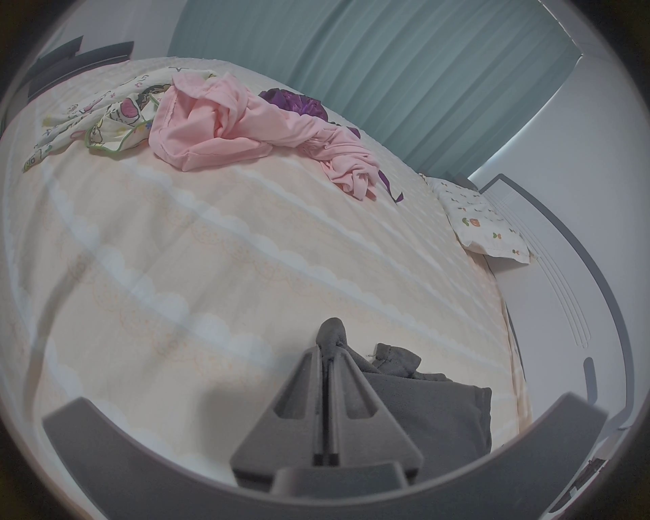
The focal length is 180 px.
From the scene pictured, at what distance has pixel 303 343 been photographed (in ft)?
0.376

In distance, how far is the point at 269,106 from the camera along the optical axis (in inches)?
6.25

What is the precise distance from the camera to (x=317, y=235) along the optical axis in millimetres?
180

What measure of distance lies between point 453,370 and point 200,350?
0.922 feet

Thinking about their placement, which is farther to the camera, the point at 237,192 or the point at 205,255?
the point at 237,192

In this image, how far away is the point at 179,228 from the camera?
0.355ft

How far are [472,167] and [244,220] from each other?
181.6cm

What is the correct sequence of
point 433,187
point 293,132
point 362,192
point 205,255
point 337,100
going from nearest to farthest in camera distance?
point 205,255 → point 293,132 → point 362,192 → point 433,187 → point 337,100

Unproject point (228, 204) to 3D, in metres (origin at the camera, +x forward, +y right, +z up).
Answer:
(0.143, -0.087, 0.051)

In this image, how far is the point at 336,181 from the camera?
263 millimetres

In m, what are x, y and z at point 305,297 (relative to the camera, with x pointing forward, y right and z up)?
(0.136, -0.015, -0.029)

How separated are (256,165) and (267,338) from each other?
196mm

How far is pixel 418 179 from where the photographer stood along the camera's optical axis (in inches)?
33.57

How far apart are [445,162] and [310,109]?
146.5cm

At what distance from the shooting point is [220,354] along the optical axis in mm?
85

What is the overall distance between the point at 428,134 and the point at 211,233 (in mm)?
1604

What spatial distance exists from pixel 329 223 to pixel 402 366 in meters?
0.160

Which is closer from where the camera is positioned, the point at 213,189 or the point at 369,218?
the point at 213,189

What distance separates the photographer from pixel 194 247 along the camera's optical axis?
10.8 cm

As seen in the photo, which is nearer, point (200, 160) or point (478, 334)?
point (200, 160)

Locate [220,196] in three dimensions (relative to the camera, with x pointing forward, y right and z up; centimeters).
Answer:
(14.2, -9.6, 5.9)

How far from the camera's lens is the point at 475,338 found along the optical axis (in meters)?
0.261

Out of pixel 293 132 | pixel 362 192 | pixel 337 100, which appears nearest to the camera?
pixel 293 132
